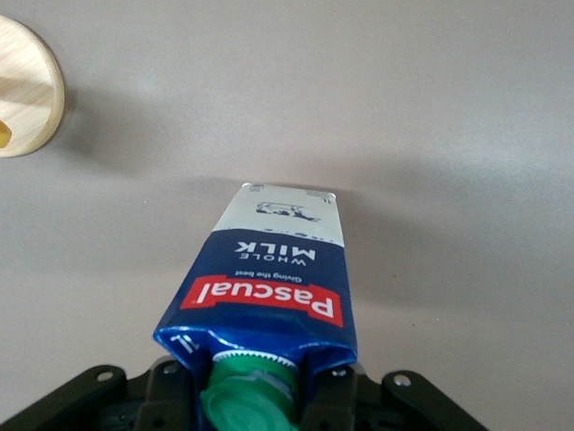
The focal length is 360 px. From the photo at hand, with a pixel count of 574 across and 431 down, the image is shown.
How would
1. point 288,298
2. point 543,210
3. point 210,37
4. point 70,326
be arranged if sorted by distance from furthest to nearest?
point 70,326
point 543,210
point 210,37
point 288,298

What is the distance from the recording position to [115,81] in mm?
339

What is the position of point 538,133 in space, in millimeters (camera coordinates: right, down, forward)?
(238, -78, 338)

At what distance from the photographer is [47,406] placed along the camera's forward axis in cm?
9.5

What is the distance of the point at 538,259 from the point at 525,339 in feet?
0.29

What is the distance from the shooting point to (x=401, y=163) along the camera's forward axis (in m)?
0.35

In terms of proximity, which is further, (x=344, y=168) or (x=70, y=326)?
(x=70, y=326)

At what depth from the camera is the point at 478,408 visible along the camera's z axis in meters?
0.40

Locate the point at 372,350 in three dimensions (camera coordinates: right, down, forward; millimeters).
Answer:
(92, 146, 385)

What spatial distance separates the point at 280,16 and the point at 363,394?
31.9 centimetres

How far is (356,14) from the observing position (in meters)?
0.32

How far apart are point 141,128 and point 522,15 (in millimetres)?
364

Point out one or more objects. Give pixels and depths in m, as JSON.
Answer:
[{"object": "green cap", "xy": [243, 405], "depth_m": 0.106}]

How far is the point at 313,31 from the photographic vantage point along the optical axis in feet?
1.07

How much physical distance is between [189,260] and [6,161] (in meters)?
0.21

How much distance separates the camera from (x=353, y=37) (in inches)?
12.84

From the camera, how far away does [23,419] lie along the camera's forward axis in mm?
90

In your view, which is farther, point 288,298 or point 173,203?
point 173,203
